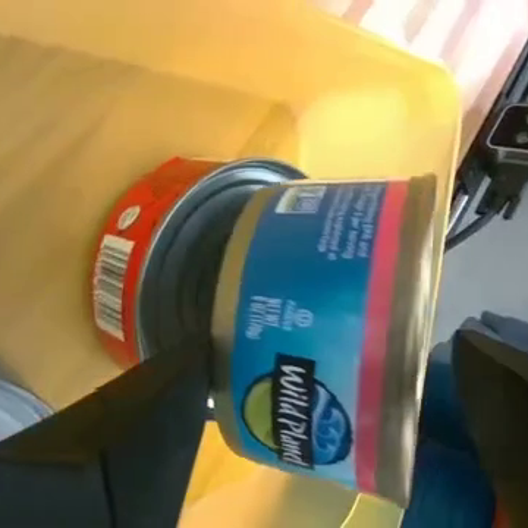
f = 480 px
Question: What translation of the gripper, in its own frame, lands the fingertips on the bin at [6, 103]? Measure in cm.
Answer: Left 8.5 centimeters, up 5.4 centimeters and forward 3.3 centimeters.

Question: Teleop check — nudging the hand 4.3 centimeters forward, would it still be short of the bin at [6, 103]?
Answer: No.

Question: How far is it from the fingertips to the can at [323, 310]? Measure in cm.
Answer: 1.7 centimeters.

